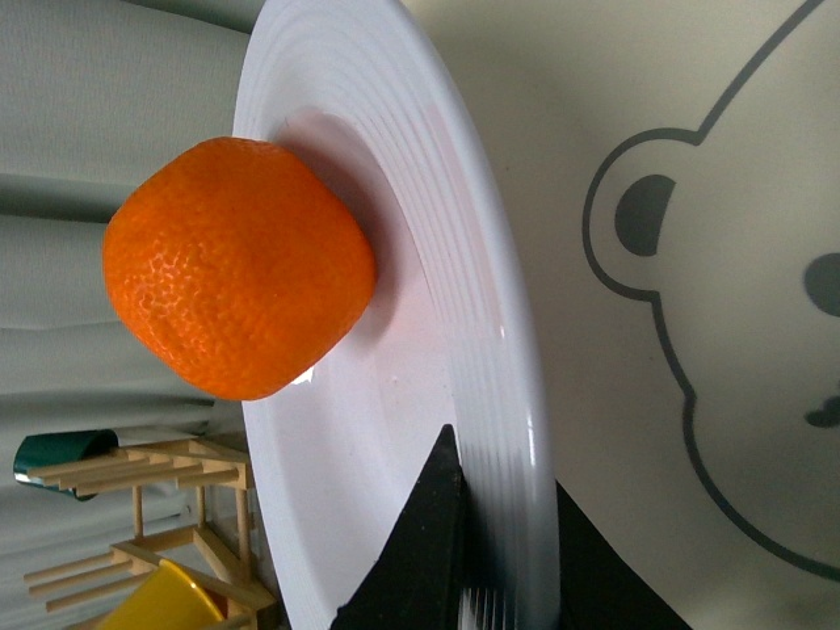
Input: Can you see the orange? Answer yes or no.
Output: yes
